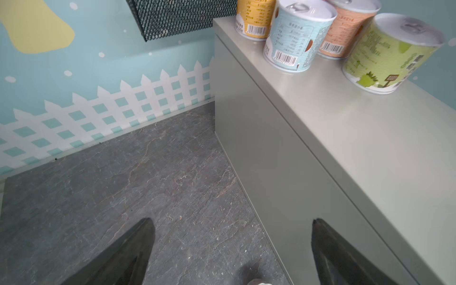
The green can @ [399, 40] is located 25.0 centimetres from the end effector's fingertips.
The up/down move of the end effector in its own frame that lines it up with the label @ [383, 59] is 8.0 centimetres up.
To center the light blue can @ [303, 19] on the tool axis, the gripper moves 8.4 centimetres to the right and 11.8 centimetres up.
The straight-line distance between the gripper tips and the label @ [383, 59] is 24.9 centimetres.
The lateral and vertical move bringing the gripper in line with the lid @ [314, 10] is 10.4 centimetres to the right and 13.0 centimetres up.
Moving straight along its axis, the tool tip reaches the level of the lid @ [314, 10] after 17.6 centimetres.
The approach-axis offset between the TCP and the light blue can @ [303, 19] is 15.3 centimetres.
